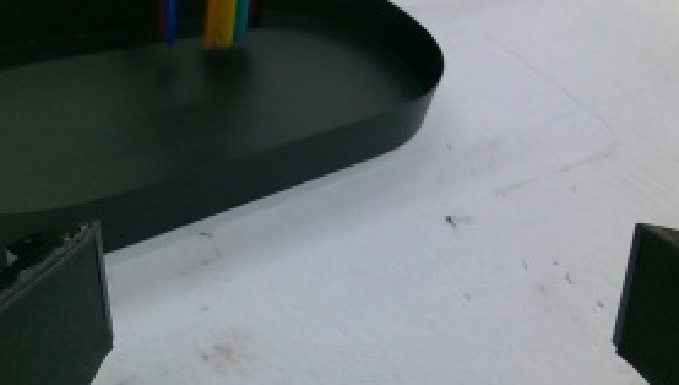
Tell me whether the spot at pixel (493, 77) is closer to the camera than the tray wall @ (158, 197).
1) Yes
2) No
2
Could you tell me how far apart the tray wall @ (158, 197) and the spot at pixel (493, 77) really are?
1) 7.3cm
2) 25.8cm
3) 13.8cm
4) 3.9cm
2
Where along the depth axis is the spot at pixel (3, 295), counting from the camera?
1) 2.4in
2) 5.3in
1
